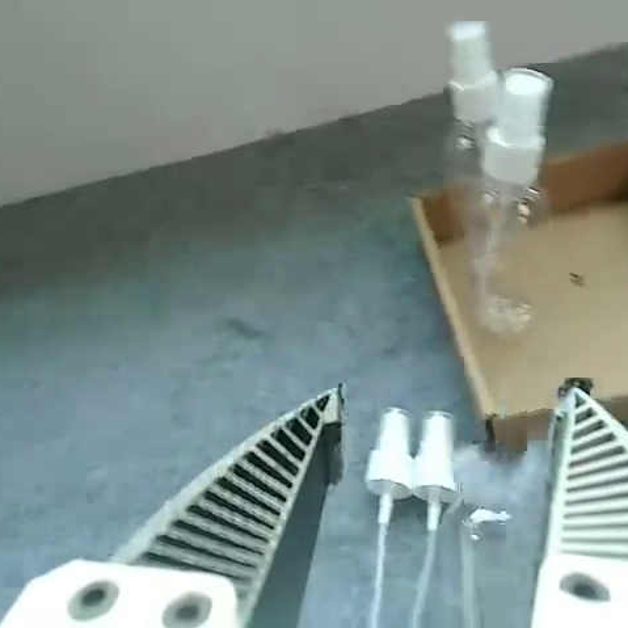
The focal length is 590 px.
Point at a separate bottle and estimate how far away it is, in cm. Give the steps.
Location: (511, 203)
Edges: (480, 197), (546, 204)
Size in pixels = √((546 - 480)² + (204 - 197)²) = 66 px
Real size ≈ 3.1 cm
Depth = focal length · real size / size in pixels = 590 · 3.1 / 66 = 27.7 cm
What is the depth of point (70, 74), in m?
0.420
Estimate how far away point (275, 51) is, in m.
0.432
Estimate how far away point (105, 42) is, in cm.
40.8
